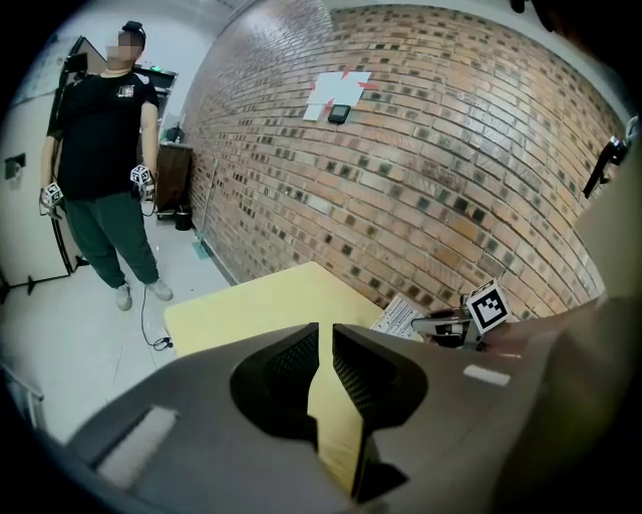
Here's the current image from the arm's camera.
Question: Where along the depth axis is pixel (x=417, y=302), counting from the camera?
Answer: 52.9 cm

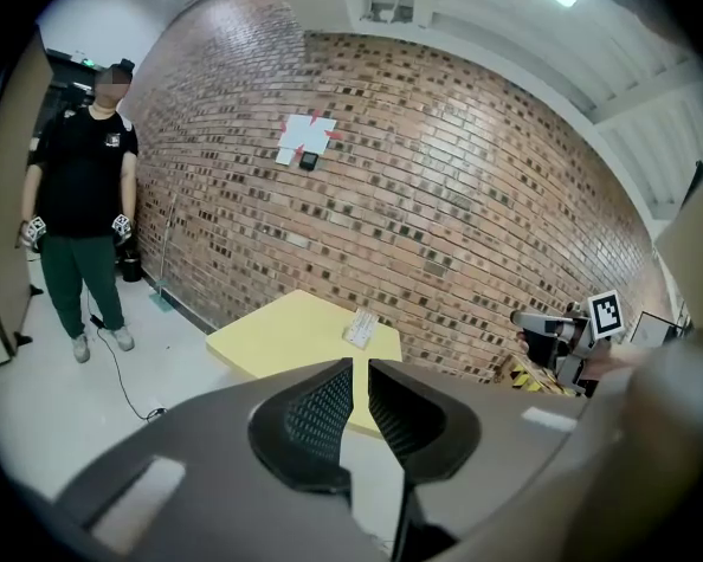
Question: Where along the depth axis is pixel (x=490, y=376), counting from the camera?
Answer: 92.9 cm

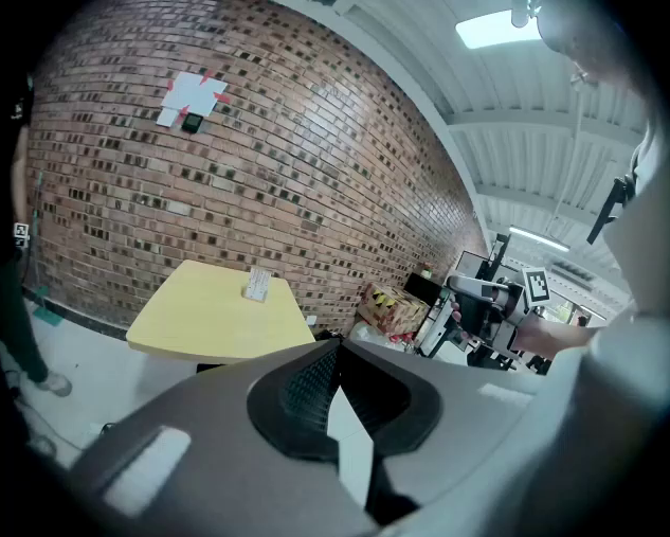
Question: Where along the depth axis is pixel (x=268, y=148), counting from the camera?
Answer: 68.2 cm

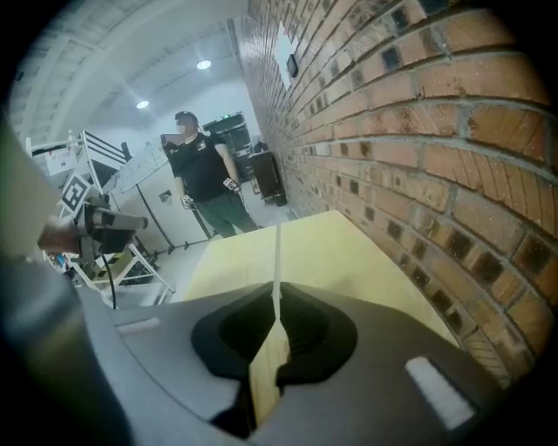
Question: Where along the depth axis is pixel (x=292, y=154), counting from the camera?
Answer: 106.0 cm

